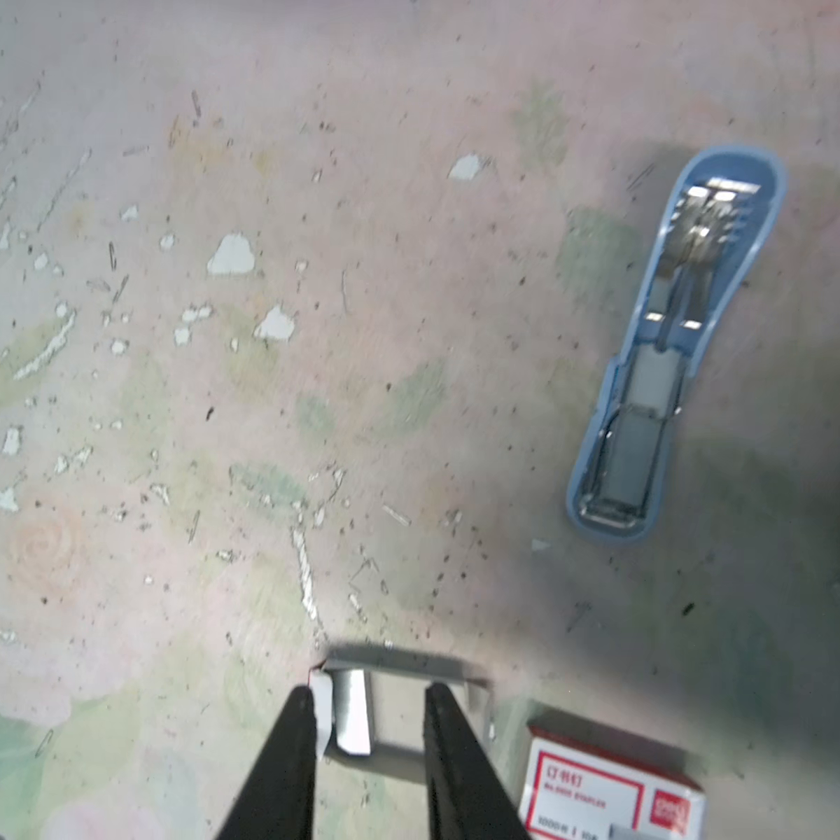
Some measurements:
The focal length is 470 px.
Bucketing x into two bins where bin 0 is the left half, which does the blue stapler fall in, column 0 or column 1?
column 1

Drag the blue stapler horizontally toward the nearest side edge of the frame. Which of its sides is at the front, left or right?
right

